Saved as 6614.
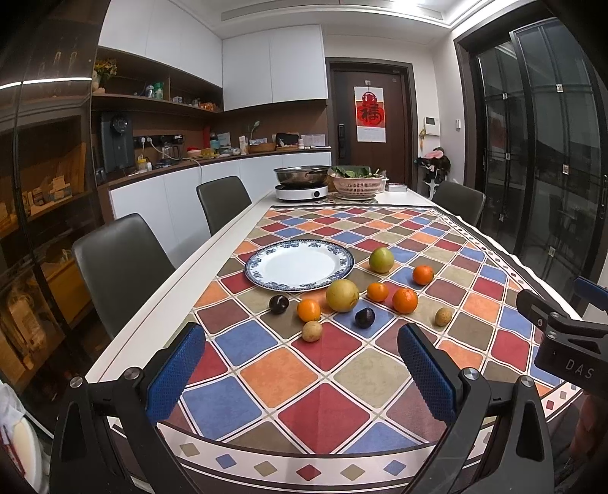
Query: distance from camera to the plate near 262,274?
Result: 0.445 m
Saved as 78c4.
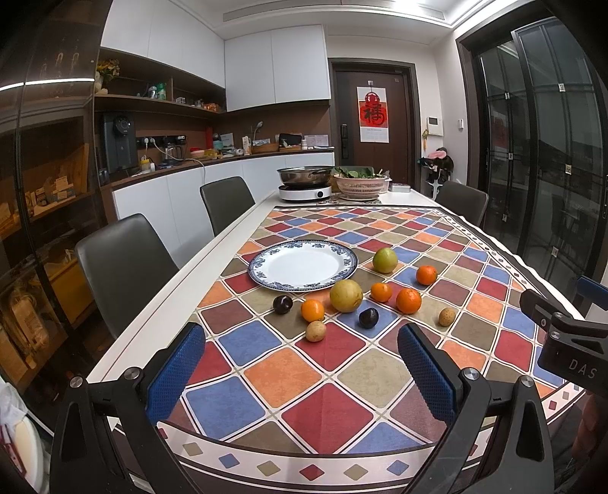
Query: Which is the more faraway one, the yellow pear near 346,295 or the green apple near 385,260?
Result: the green apple
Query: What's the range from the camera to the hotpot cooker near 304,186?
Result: 1.014 m
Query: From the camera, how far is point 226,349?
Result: 0.282 m
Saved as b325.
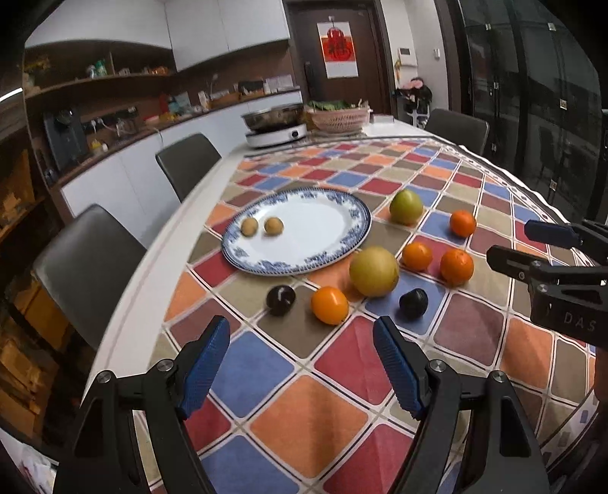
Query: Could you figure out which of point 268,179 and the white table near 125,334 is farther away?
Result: point 268,179
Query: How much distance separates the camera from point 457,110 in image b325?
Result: 1.331 m
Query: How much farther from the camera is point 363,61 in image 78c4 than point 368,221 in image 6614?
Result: 1.023 m
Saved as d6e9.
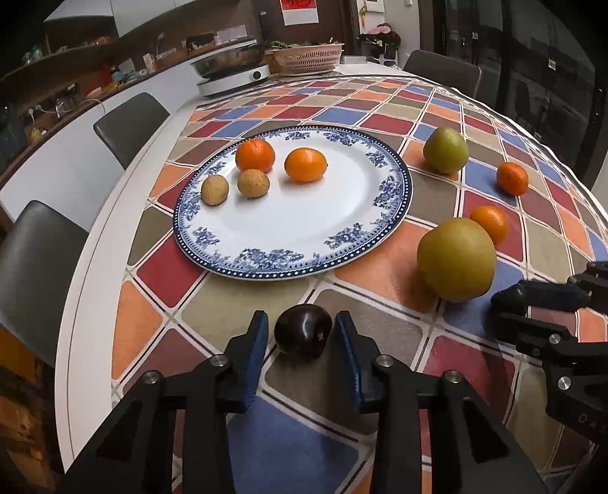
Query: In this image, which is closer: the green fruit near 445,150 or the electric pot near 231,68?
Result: the green fruit
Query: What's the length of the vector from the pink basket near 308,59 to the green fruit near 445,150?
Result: 0.612 m
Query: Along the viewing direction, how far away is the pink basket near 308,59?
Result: 0.509 m
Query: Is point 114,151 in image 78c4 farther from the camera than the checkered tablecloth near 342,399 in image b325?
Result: yes
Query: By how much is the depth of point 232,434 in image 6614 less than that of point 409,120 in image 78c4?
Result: 1.920 m
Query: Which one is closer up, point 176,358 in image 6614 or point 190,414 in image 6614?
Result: point 176,358 in image 6614
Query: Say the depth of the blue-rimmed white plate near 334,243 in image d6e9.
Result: 0.148 m
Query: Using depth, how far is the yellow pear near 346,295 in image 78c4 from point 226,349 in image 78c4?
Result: 0.178 m
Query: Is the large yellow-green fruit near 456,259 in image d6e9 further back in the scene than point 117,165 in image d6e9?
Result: no
